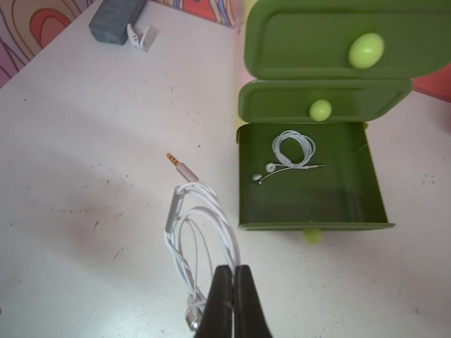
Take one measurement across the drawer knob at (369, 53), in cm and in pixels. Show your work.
True span ≈ 2.5 cm
Edge pixels: (355, 39), (377, 61)
Span in the image = √((377 − 355)² + (61 − 39)²) = 31 px
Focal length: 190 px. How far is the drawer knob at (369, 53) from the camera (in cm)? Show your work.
Distance from the camera = focal length × true span / span in the image = 190 × 2.5 / 31 = 15.3 cm
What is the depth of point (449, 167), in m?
0.34
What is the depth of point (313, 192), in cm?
31.3
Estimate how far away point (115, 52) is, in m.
0.42
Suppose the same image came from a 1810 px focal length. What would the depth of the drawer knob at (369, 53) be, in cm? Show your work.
Distance from the camera = focal length × true span / span in the image = 1810 × 2.5 / 31 = 146.0 cm
